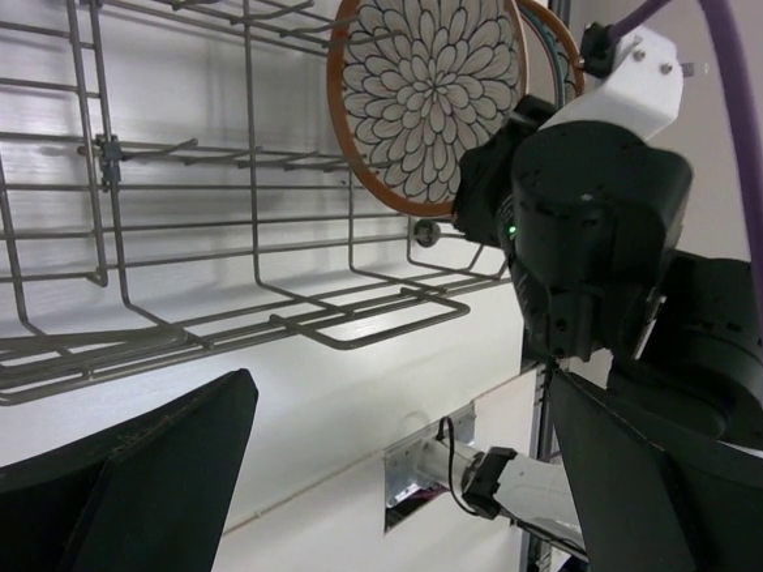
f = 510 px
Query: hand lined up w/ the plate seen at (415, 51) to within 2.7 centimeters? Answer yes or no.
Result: No.
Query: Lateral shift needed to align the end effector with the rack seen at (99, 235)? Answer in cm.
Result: Left by 19.9 centimeters.
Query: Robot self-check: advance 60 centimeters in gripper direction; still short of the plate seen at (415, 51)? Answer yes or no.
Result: No.
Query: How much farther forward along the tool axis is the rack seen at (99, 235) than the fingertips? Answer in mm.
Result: 167 millimeters.
